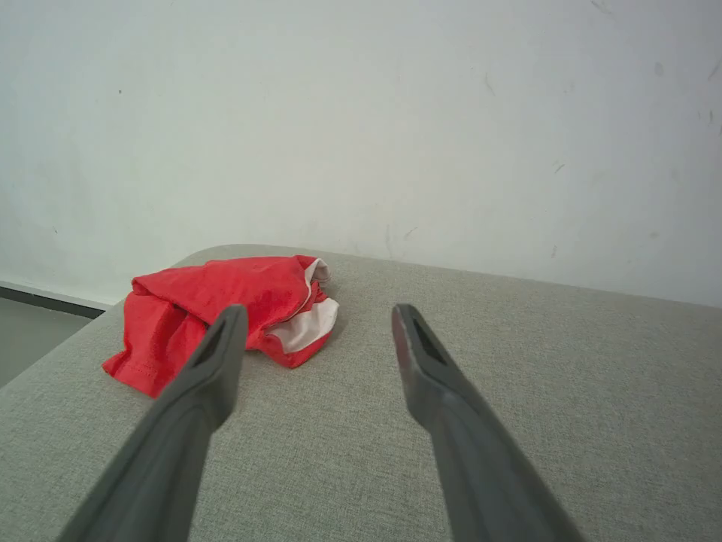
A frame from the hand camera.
Of point (10, 304) and point (616, 285), the camera is closer to point (616, 285).
Of point (578, 362) and point (594, 159), the camera is closer to point (578, 362).
In camera coordinates, point (590, 214) has a depth of 56.9 cm.
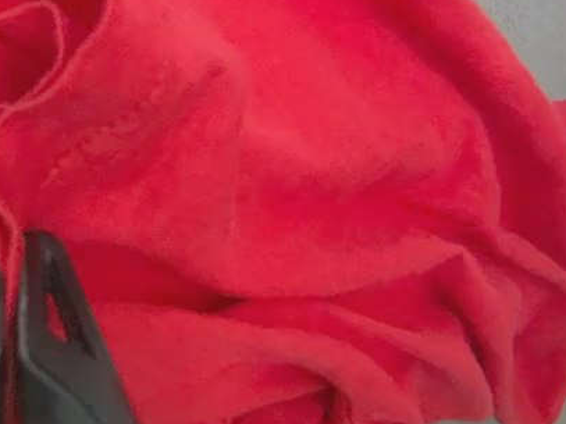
Of point (225, 395) and point (477, 38), the camera is closer to point (225, 395).
Of point (231, 342) and point (366, 351), the camera is closer to point (231, 342).
In camera coordinates, point (266, 178) has a depth of 14.6 cm.
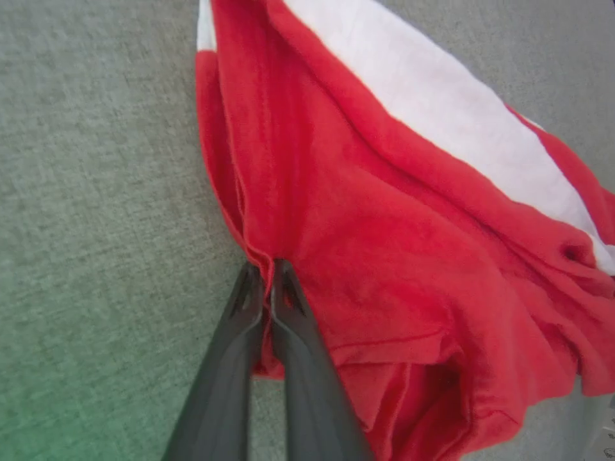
Of point (113, 306) and point (292, 121), the camera is closer to point (113, 306).
Of point (96, 288) and point (557, 251), the camera is closer to point (96, 288).
In camera coordinates, point (107, 135) has a depth of 8.3 cm.
